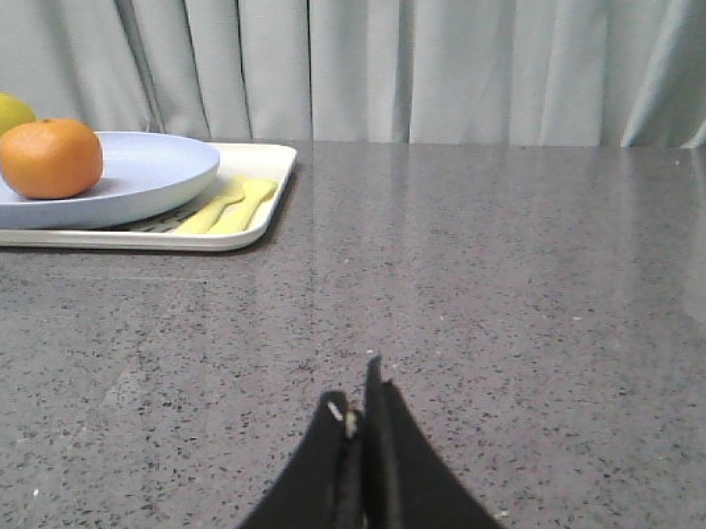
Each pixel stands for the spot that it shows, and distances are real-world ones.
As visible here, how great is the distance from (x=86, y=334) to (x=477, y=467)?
8.11 inches

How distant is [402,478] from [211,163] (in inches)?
19.08

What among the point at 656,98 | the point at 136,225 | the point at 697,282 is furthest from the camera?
the point at 656,98

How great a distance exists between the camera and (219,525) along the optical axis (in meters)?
0.217

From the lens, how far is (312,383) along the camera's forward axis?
11.52 inches

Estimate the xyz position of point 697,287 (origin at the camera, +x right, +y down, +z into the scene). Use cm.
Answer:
(20.5, 1.4, 39.1)

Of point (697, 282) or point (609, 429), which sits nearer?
point (609, 429)

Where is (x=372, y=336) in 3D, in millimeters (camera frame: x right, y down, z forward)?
(10, 37, 332)

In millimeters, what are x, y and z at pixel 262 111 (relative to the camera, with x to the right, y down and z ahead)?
(-103, -176, 743)

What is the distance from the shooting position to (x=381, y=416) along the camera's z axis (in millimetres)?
100

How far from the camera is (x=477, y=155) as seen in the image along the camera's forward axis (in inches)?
27.12

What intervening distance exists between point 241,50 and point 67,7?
192 mm

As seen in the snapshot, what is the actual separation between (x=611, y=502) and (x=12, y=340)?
0.922 feet

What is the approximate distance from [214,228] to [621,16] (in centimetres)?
49.5

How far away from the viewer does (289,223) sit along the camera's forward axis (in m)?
0.491

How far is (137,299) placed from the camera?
368mm

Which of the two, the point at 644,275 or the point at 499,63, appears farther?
the point at 499,63

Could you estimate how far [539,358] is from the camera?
315 mm

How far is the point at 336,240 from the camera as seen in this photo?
1.500ft

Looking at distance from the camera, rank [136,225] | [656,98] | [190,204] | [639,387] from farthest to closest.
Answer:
[656,98]
[190,204]
[136,225]
[639,387]

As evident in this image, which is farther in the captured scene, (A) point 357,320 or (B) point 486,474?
(A) point 357,320

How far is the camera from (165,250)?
17.10 inches

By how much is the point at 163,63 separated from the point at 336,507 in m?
0.720
